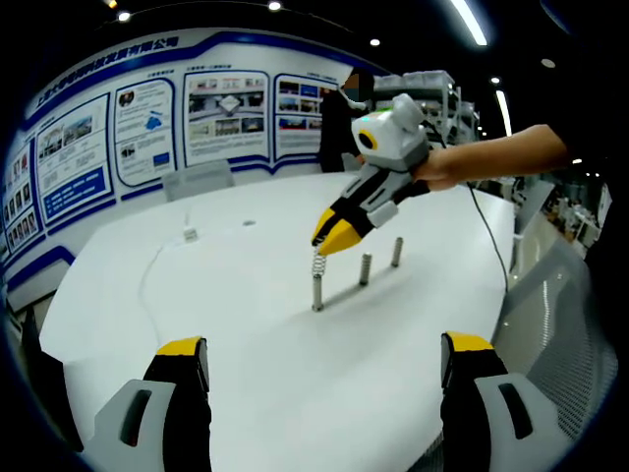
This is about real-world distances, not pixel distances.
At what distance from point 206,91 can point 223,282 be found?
7.118 feet

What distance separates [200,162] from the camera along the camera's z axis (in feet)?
5.811

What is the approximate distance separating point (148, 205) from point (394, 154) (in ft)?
7.512

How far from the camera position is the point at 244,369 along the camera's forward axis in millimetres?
191

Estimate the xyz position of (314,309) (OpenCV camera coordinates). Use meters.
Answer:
(-0.009, 0.096, 0.282)

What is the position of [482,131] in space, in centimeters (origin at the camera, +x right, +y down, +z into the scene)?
(371.3, -251.7, 319.8)

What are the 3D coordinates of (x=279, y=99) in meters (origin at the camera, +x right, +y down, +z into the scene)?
(-0.472, -1.630, 1.977)

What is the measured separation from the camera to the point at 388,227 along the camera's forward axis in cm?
54.6

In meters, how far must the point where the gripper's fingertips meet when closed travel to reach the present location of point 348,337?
0.140

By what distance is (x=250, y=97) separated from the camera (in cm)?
177.5

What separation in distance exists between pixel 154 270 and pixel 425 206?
0.902 meters

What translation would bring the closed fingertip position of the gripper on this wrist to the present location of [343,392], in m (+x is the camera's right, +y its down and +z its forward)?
(0.020, 0.097, 0.055)

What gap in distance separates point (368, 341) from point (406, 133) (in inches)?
9.56

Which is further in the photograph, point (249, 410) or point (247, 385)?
point (247, 385)

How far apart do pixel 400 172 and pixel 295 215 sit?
439 millimetres

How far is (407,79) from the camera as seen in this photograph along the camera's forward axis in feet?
6.103

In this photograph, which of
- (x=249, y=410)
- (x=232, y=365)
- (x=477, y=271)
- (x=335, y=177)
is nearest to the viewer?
(x=249, y=410)

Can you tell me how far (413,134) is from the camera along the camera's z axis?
0.598 ft

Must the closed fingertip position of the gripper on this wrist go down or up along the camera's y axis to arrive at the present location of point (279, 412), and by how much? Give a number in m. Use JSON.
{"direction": "down", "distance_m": 0.108}

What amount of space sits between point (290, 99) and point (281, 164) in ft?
2.725

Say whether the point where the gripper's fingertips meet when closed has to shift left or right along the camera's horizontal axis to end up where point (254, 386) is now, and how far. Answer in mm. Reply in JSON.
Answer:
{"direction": "left", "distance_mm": 73}

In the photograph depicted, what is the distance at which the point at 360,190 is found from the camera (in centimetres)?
24.7

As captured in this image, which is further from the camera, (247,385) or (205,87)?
(205,87)

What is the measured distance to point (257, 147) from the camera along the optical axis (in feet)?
6.878

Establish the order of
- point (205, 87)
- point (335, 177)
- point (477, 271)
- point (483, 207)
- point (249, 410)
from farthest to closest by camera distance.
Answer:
point (205, 87) → point (335, 177) → point (483, 207) → point (477, 271) → point (249, 410)

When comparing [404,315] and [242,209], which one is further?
[242,209]

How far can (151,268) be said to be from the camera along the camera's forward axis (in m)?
0.343
